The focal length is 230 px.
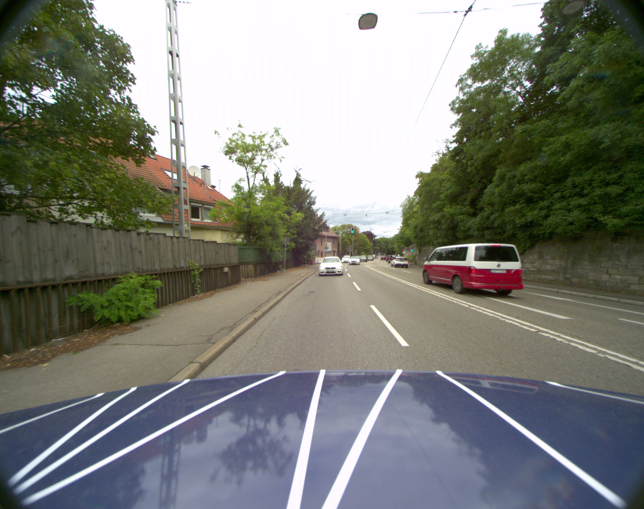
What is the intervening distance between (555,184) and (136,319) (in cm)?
1860

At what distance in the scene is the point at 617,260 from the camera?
902 centimetres

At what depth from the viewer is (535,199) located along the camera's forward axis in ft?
37.5

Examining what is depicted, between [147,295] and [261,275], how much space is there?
29.7 feet

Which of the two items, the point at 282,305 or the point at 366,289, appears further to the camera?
the point at 366,289

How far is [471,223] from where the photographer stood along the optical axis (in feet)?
57.2

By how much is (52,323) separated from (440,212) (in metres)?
29.2

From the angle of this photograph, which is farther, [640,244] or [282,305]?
[640,244]

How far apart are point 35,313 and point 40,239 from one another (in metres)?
1.14

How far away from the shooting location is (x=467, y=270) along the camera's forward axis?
805cm

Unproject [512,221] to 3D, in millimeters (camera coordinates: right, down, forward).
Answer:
(10653, -1987, 12712)

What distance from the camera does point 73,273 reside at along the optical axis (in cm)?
401

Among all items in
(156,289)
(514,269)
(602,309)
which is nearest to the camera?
(156,289)

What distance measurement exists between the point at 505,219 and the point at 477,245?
547cm

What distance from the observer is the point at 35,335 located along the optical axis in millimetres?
3469

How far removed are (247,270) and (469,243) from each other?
58.2 feet

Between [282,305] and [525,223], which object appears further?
[525,223]

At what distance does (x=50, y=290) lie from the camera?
3.70 metres

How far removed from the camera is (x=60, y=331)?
12.5 feet

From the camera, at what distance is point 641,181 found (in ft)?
27.8

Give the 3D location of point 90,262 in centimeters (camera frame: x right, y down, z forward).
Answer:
(-442, 11, 429)

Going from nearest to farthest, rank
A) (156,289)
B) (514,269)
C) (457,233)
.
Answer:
(156,289), (514,269), (457,233)

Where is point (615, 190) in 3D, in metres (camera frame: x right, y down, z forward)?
(12.12, -2.73, 9.37)
